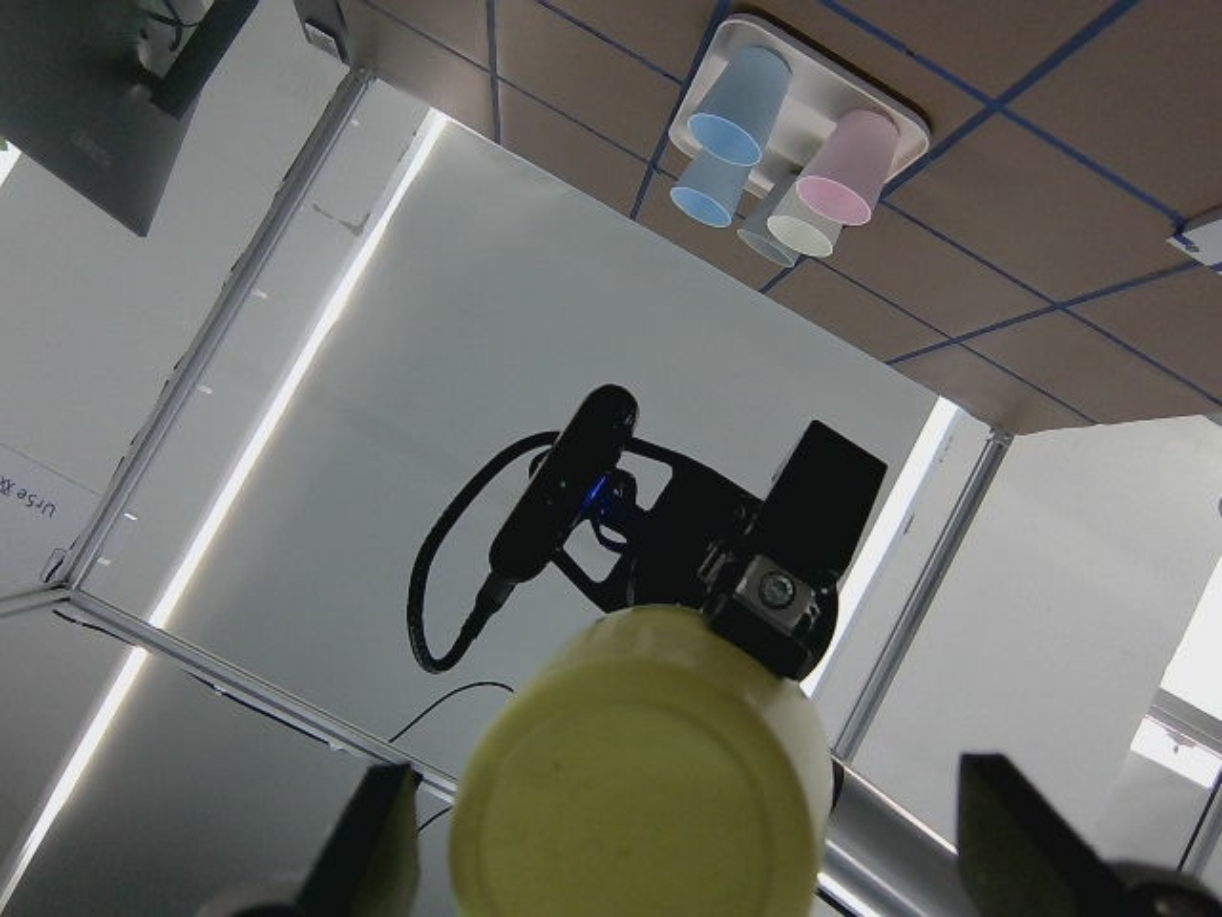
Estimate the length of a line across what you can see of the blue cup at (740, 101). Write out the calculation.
Actual span ≈ 6.6 cm
Edges: (714, 83), (773, 125)
Span in pixels = √((773 − 714)² + (125 − 83)²) = 72 px
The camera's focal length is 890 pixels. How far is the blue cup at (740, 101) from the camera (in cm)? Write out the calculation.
Depth = focal length × actual span ÷ span in pixels = 890 × 6.6 ÷ 72 = 81.6 cm
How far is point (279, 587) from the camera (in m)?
2.46
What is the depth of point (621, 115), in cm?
108.8
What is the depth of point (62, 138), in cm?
103.6
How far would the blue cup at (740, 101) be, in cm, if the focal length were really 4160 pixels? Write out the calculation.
Depth = focal length × actual span ÷ span in pixels = 4160 × 6.6 ÷ 72 = 381.3 cm
